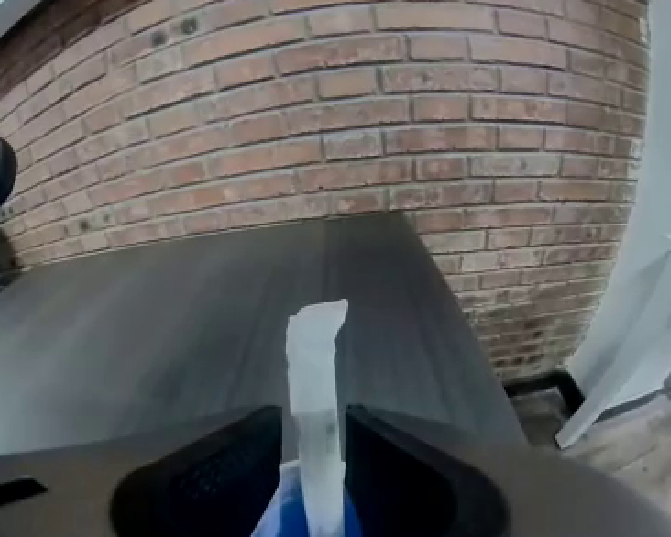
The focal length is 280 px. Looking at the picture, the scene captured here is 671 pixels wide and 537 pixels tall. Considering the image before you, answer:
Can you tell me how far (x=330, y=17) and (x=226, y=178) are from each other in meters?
0.374

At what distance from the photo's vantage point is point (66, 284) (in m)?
0.481

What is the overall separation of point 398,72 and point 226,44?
1.065ft

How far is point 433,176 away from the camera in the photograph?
0.542 m

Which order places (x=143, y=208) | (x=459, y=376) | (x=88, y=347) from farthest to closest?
(x=143, y=208), (x=88, y=347), (x=459, y=376)

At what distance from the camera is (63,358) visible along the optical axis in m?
0.282

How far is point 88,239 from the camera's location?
1.969 feet

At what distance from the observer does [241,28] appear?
397mm

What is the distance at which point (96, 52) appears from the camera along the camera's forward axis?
0.379 metres

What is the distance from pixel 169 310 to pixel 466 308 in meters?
0.689

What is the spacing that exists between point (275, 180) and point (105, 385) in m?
0.462

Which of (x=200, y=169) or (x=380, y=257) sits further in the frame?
(x=200, y=169)

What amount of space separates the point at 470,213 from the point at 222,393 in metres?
0.581

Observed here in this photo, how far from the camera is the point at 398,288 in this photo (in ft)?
1.153

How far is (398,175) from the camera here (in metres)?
0.541

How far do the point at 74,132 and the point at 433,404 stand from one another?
0.868 meters

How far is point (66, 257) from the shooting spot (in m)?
0.626

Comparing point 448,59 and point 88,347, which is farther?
point 448,59

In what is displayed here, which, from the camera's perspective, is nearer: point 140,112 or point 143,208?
point 140,112

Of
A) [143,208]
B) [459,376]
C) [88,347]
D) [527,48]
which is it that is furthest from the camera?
[143,208]

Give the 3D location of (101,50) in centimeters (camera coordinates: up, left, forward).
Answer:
(47.4, 48.8, 38.0)

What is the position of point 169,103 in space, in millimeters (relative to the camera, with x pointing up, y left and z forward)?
(340, 332, 458)

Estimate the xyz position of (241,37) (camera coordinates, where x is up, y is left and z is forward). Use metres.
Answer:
(0.430, 0.166, 0.407)
